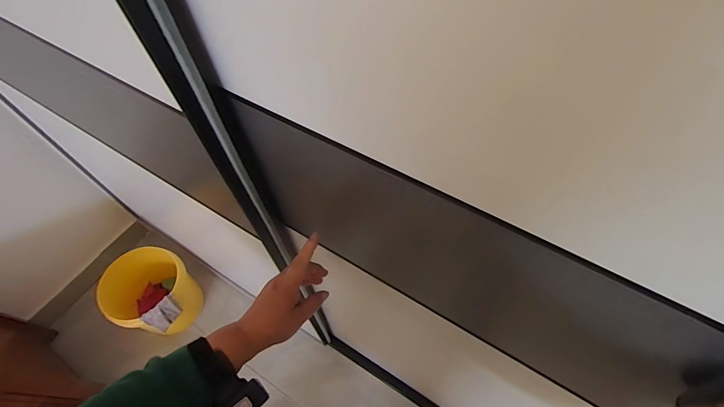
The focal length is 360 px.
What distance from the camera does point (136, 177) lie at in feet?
4.660

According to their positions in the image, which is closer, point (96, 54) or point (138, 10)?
point (138, 10)

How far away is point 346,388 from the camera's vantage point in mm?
1202

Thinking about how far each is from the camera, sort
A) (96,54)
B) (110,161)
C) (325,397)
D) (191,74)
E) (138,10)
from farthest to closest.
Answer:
(110,161) → (325,397) → (96,54) → (191,74) → (138,10)

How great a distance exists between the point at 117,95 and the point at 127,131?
0.123 meters

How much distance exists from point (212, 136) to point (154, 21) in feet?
0.366

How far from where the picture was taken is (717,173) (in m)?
0.798

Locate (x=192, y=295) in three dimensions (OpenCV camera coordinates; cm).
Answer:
(-56.0, 30.2, 118.7)

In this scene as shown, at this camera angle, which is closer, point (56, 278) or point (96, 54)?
point (96, 54)

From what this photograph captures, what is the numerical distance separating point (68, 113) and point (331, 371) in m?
1.181

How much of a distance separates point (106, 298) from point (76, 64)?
0.715 metres

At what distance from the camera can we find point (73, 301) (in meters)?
1.257

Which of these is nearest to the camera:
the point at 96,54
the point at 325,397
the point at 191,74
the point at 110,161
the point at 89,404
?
the point at 191,74

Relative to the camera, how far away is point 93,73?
1.087 metres

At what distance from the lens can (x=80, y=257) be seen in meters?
1.267

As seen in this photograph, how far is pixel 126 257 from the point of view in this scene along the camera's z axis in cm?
114.6

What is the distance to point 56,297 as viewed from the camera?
1.217 m

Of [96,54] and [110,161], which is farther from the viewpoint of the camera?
[110,161]

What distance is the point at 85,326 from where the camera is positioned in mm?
1281

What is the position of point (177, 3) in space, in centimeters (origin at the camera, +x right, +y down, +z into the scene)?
(-13.0, -14.2, 25.5)

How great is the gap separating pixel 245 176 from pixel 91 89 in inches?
42.66

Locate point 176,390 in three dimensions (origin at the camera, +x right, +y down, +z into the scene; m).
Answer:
(-0.201, 0.202, 0.388)

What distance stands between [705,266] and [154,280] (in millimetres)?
1567
